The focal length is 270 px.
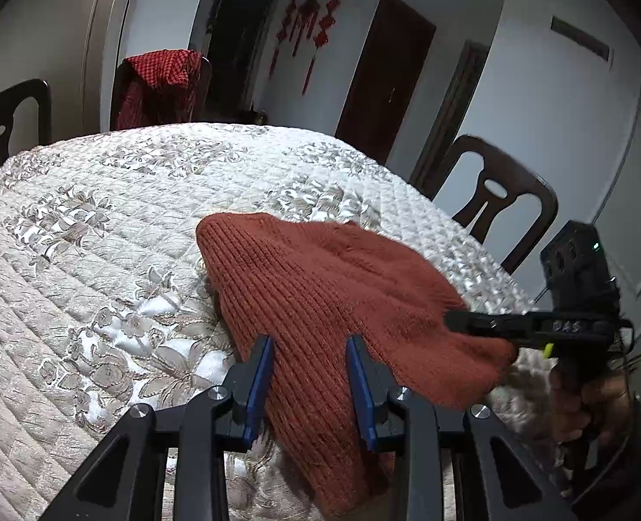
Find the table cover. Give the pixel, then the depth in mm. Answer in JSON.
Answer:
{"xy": [94, 251], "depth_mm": 176}

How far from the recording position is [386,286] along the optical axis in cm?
17.9

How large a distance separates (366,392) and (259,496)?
92 millimetres

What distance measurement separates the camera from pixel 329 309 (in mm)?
137

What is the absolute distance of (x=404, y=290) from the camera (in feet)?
0.595

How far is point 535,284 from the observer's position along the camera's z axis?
1087 mm

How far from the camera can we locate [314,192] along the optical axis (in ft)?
1.172

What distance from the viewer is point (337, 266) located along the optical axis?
0.181 meters

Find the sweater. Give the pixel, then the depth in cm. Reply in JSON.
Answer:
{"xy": [334, 295], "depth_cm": 14.6}

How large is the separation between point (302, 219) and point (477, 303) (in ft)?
0.756

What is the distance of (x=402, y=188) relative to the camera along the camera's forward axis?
49.5cm

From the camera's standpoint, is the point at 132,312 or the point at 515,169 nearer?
the point at 132,312

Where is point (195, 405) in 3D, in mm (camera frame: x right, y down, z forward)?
(-38, 44, 67)

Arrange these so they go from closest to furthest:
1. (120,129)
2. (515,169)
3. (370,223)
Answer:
1. (370,223)
2. (515,169)
3. (120,129)

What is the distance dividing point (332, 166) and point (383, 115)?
2.713 meters

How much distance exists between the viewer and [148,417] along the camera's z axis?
2.29 inches

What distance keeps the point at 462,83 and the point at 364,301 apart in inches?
122.33

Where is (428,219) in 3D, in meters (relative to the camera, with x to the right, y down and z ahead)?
(0.180, -0.069, 0.416)

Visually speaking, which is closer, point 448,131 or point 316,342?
point 316,342
